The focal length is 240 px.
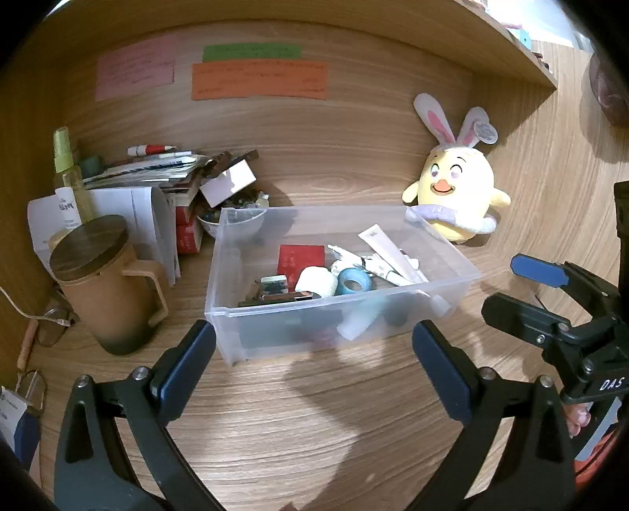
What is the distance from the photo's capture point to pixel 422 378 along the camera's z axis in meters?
0.190

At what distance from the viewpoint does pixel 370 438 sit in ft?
0.475

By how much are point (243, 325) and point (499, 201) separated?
0.398 metres

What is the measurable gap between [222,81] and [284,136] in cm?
13.7

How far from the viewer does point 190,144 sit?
1.013ft

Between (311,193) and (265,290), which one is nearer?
(265,290)

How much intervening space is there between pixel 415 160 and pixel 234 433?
20.11 inches

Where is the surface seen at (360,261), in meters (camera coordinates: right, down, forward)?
(0.056, 0.010, 0.285)

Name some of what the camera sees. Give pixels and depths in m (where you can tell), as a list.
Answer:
- bare counter (315, 413): 0.164 m
- red packet (301, 258): 0.285 m
- lidded brown mug (108, 291): 0.138 m
- yellow plush (456, 201): 0.335 m
- small bowl (236, 224): 0.283 m
- blue tape ring (354, 281)

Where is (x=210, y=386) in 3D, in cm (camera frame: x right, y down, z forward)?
(-9.0, 11.5, 17.2)

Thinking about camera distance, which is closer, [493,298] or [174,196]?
[493,298]

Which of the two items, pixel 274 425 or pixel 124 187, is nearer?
pixel 274 425

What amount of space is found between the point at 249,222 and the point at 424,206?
0.278 metres

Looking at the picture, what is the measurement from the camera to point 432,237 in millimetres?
280

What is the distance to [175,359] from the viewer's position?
0.073m

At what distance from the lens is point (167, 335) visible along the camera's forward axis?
20.6 cm

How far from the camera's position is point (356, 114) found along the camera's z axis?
354 mm

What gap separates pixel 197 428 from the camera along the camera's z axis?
0.137 metres
